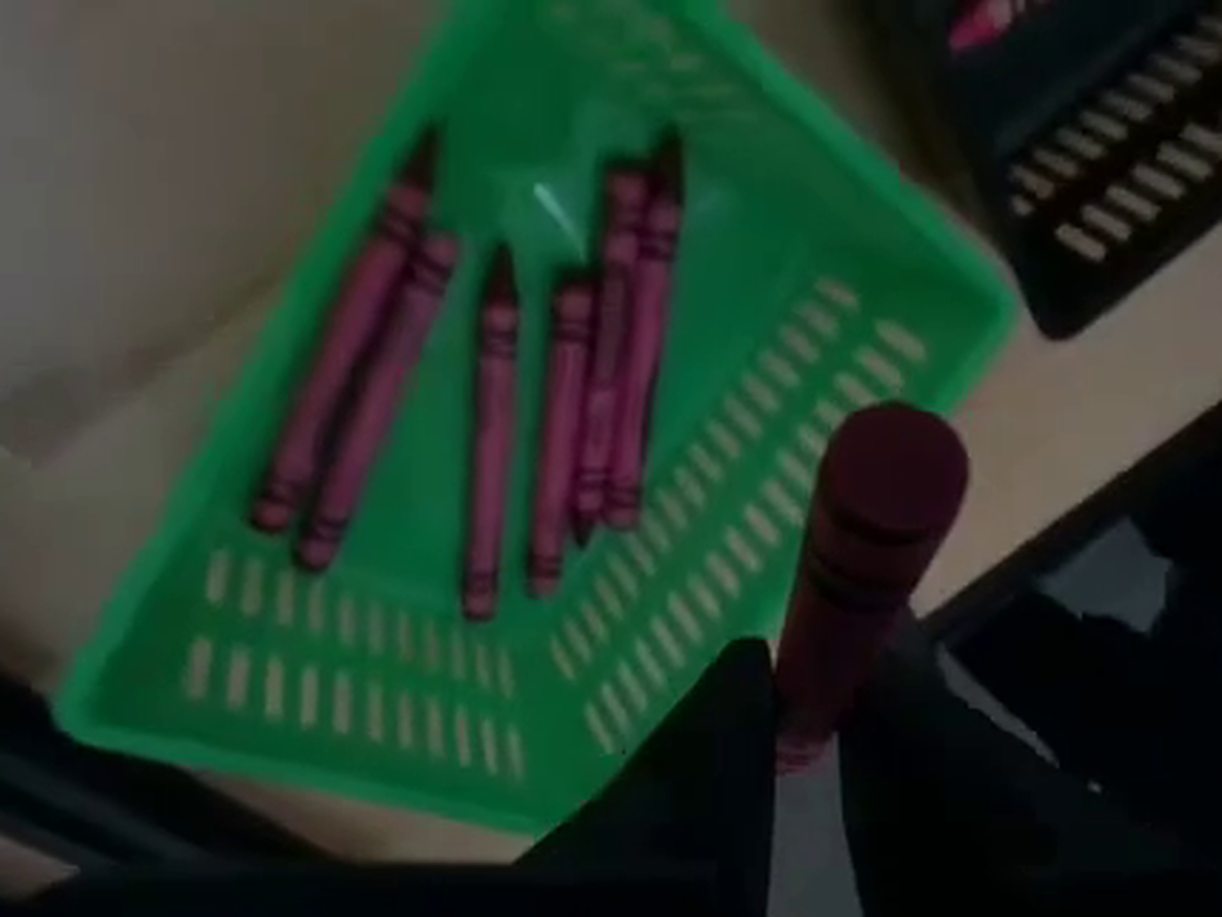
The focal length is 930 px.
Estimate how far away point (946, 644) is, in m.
0.310
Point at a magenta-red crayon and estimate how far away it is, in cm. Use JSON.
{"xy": [575, 301], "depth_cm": 19.5}
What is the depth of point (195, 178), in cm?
16.7
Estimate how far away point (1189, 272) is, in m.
0.267
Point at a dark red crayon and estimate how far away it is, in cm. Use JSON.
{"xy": [421, 295], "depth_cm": 18.0}
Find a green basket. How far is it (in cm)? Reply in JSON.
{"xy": [269, 672], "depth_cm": 18.5}
